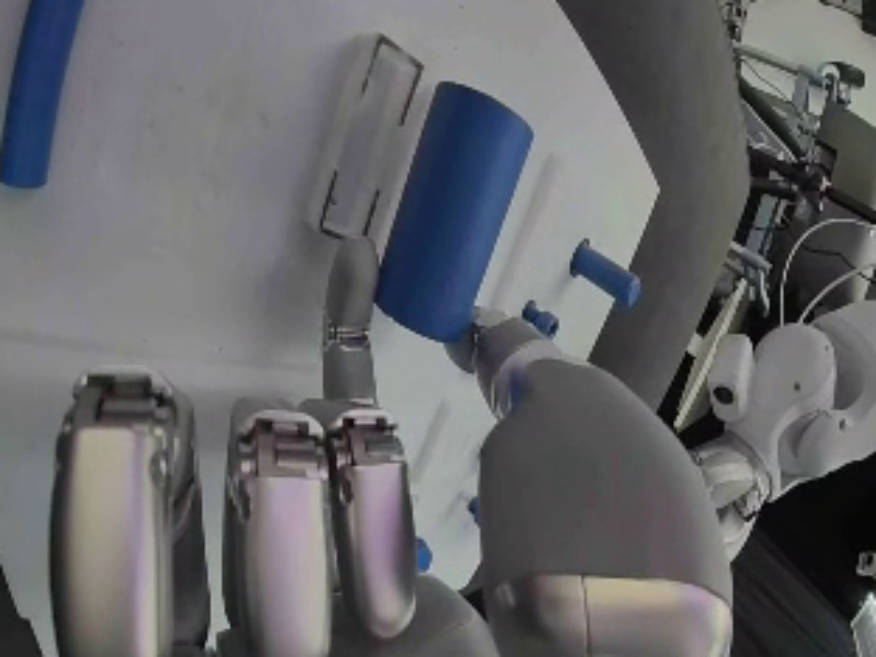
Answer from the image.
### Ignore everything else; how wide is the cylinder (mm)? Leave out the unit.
31

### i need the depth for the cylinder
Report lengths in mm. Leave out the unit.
106

